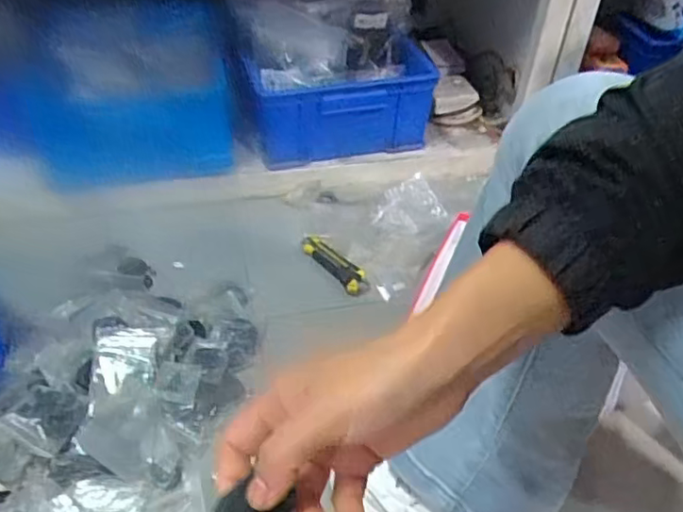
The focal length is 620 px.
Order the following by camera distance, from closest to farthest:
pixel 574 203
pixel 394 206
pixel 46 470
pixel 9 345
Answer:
pixel 574 203
pixel 46 470
pixel 9 345
pixel 394 206

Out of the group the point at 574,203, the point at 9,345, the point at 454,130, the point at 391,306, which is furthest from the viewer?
the point at 454,130

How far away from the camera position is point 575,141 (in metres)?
0.30

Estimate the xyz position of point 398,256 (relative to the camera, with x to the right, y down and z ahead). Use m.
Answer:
(0.087, 0.000, 0.940)

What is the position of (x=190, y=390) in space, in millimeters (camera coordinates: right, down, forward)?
(-174, 155, 703)

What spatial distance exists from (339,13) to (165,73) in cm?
30.9

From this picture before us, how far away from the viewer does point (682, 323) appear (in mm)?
341

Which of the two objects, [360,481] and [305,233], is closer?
[360,481]

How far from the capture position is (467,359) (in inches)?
10.77

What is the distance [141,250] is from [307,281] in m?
0.27

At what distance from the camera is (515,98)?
1.12 meters

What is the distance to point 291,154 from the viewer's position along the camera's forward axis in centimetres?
104.9

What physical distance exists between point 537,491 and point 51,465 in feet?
1.57

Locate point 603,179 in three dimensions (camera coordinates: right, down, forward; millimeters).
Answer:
(119, -35, 282)

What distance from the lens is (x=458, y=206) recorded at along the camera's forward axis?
1.04 meters

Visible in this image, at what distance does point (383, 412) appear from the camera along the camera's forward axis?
264mm

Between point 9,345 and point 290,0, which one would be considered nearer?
point 9,345

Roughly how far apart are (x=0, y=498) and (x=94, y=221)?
17.17 inches

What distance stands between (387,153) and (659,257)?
813 mm

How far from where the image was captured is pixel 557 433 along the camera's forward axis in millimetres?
455

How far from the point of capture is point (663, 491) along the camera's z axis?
68.4 centimetres

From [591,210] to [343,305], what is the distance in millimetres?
597

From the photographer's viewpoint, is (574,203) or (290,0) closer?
(574,203)
